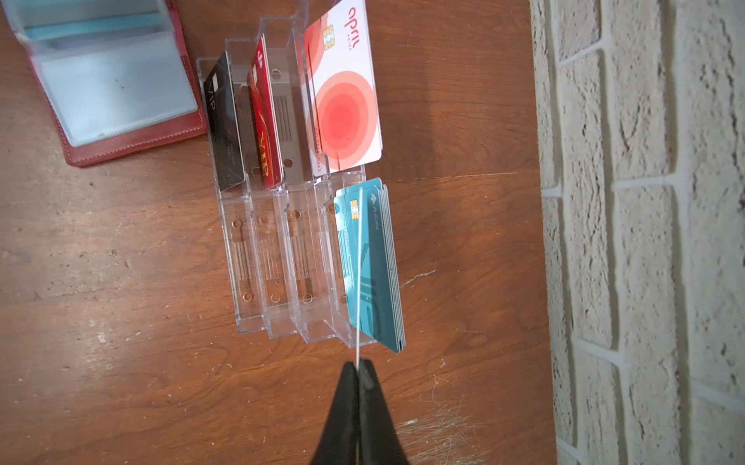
<question>depth from camera for the red VIP card at pixel [267, 139]
In mm, please.</question>
<answer>184 mm</answer>
<question>closer one? the teal credit card at pixel [363, 205] / the black VIP card at pixel [218, 86]</question>
<answer>the teal credit card</answer>
